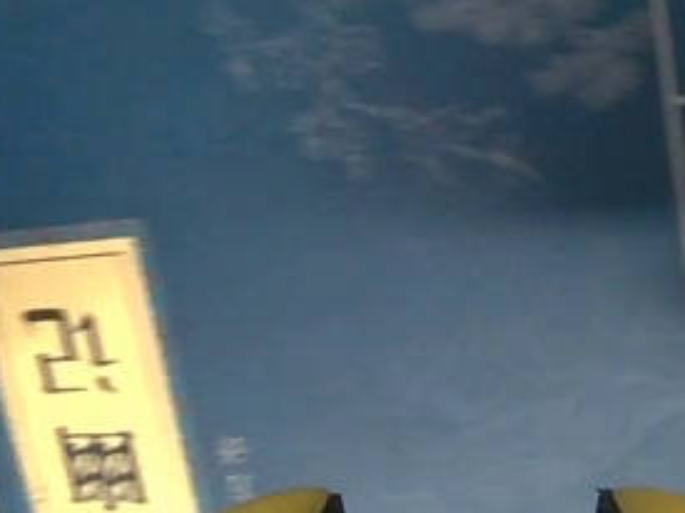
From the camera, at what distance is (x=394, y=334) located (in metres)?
0.132

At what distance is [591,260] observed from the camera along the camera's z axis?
0.381 ft

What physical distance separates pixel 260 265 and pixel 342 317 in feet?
0.044

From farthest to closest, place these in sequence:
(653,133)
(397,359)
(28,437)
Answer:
(28,437)
(397,359)
(653,133)

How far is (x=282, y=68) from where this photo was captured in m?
0.124

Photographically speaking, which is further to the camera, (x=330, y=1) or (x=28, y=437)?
(x=28, y=437)

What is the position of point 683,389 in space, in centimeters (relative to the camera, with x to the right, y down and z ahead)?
(4.2, 1.7, 11.9)

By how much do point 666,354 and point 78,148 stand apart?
0.085 m

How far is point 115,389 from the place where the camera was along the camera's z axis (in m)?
0.154

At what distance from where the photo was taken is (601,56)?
0.107 meters

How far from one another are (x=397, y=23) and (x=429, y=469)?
6.1 cm

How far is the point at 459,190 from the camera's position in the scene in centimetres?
11.9

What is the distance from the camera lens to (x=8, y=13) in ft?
0.463

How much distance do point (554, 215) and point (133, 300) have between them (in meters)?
0.065

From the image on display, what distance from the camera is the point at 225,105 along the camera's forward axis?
0.426 feet

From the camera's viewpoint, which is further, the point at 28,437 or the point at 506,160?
the point at 28,437

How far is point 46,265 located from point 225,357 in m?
0.031

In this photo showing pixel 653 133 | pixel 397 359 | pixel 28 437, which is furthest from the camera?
pixel 28 437

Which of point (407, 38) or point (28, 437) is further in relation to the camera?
point (28, 437)

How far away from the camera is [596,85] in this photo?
10.8 centimetres

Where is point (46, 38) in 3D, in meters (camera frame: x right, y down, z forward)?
(-0.041, -0.030, 0.139)

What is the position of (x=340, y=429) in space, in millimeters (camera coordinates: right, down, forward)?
(0, 24, 141)

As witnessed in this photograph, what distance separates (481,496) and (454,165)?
4.8 centimetres
